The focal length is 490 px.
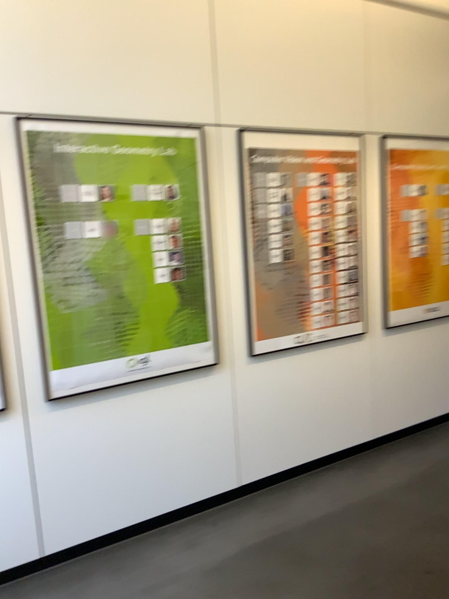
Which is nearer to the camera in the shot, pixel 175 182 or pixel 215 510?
pixel 175 182

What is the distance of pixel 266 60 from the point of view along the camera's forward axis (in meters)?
2.78

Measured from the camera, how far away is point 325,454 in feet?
10.7

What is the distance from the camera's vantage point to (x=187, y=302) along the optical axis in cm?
263

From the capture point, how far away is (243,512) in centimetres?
276

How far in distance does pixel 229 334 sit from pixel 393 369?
1399mm

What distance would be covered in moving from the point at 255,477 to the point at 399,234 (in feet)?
6.13

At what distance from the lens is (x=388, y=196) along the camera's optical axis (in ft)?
10.9

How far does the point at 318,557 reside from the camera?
7.68 ft

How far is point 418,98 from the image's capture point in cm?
340

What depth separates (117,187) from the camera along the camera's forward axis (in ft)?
7.85

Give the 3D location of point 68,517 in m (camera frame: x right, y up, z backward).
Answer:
(-0.77, -1.11, -2.44)

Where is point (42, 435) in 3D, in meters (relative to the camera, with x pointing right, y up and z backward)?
(-0.86, -0.67, -2.34)

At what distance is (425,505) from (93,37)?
2943 mm

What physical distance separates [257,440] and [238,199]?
4.71 feet

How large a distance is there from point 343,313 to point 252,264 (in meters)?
0.78

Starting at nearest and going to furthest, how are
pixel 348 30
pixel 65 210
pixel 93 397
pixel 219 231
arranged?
pixel 65 210 < pixel 93 397 < pixel 219 231 < pixel 348 30

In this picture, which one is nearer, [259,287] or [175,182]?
[175,182]

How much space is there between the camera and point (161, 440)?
2.66 metres

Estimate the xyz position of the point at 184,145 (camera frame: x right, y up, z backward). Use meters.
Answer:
(-0.20, 0.77, -2.56)

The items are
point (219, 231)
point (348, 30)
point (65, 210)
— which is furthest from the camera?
point (348, 30)

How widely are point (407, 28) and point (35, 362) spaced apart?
10.2 ft
